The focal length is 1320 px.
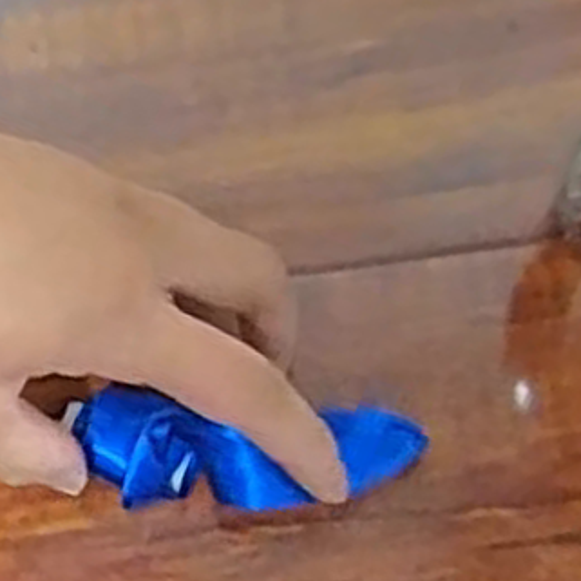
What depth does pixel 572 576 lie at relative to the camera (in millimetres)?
356

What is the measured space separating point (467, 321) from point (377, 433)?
49mm

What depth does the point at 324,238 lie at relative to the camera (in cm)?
39.0

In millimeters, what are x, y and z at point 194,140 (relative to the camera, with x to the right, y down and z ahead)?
(-29, -44, 399)

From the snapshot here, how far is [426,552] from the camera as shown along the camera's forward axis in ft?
1.174

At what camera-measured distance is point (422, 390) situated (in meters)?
0.373

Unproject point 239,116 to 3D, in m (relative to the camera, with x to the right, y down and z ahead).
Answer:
(-0.015, -0.051, 0.401)

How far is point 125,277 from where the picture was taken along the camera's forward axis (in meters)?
0.297

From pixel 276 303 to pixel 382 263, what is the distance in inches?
2.42

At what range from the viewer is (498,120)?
0.402 m

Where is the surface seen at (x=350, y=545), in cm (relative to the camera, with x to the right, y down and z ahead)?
(1.7, 7.0, 35.9)

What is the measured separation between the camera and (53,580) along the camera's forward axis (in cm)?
35.5

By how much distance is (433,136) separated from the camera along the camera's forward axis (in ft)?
1.314

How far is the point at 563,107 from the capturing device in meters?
0.402
